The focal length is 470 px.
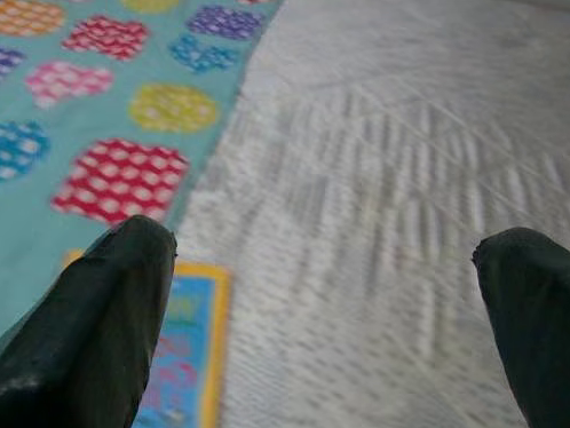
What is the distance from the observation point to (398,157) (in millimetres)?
675

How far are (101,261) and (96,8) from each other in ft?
3.076

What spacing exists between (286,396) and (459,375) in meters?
0.167

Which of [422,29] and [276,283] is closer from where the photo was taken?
[276,283]

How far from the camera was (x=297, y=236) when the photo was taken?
0.543 meters

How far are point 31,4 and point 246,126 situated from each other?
496 millimetres

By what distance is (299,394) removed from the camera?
0.410 metres

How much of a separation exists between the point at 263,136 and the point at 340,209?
171 millimetres

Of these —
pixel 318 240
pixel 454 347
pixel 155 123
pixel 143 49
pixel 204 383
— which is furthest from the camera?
pixel 143 49

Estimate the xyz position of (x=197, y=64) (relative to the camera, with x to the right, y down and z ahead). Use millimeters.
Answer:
(-144, -247, 784)

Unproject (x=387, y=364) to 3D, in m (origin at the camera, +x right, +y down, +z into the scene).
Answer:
(0.097, 0.143, 0.439)

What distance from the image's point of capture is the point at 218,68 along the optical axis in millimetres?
789

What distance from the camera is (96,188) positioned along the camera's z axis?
55.2 centimetres

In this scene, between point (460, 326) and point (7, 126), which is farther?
point (7, 126)

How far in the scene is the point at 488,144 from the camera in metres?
0.733

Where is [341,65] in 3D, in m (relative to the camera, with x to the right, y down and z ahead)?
(0.103, -0.267, 0.853)

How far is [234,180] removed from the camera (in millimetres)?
599

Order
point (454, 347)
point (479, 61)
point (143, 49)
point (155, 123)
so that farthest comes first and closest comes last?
point (479, 61) > point (143, 49) > point (155, 123) > point (454, 347)

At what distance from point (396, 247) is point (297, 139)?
0.226 m

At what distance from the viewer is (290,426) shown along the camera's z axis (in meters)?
0.390

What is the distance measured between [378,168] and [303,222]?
15.7 centimetres

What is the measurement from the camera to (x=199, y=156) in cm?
62.1

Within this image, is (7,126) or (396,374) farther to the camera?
(7,126)
